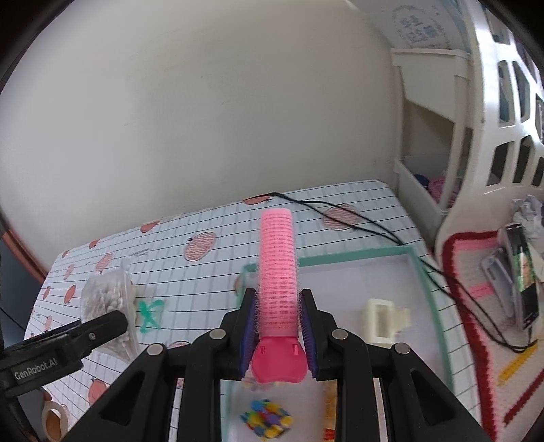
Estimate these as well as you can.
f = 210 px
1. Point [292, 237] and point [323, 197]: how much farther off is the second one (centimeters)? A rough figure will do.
Roughly 25 centimeters
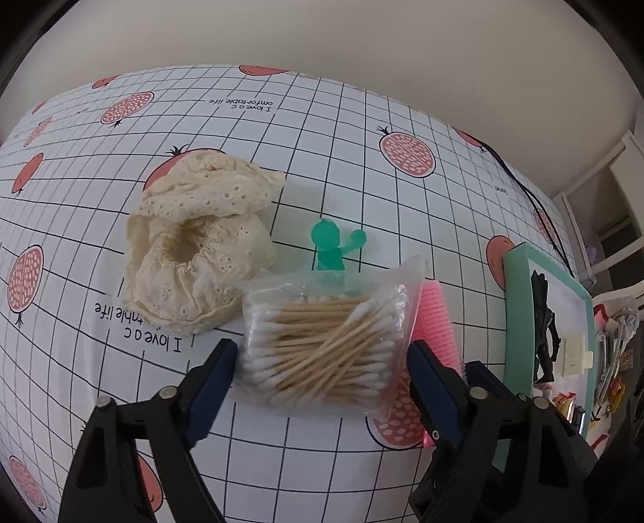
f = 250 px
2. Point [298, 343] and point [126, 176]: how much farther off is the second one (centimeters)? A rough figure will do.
Roughly 4 centimeters
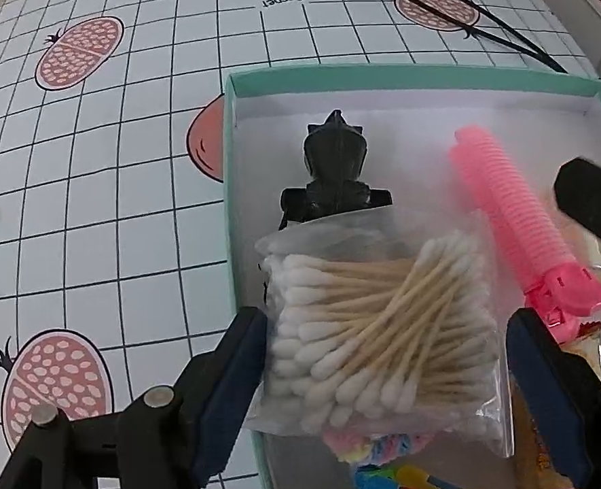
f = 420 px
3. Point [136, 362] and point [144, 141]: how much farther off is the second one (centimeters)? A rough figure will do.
Roughly 4 centimeters
